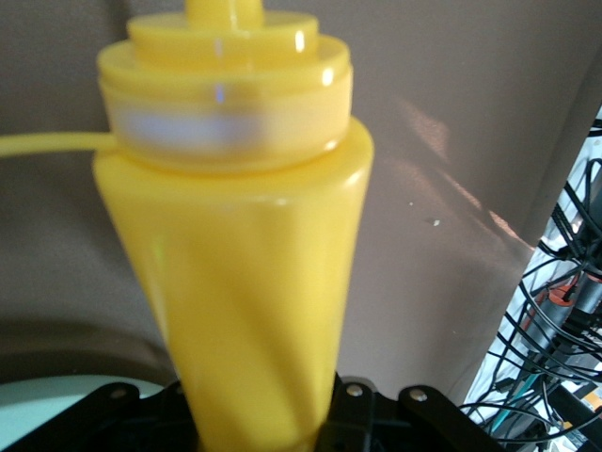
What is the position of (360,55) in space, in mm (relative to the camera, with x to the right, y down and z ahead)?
(26, -77, 161)

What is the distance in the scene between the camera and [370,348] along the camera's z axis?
0.313m

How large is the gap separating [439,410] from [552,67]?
0.231 metres

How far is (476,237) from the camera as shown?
0.298 meters

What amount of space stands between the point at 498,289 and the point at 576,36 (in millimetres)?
242

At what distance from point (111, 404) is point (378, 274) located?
190 mm

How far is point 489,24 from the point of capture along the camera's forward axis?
18.7 cm

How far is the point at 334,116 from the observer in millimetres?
172

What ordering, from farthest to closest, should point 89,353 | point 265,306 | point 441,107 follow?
point 441,107 > point 89,353 > point 265,306

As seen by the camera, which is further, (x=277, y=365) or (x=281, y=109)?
(x=281, y=109)

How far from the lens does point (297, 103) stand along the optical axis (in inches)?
5.74

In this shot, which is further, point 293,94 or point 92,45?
point 293,94

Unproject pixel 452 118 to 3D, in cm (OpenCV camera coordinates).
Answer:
(8.7, -6.3, 21.0)

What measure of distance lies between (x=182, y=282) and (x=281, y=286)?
1.01 inches

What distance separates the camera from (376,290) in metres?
0.269

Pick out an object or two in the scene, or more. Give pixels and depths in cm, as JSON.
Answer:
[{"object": "bottle", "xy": [244, 253], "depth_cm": 9.3}]

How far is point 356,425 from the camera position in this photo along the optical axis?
0.093m

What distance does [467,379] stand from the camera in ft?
1.623
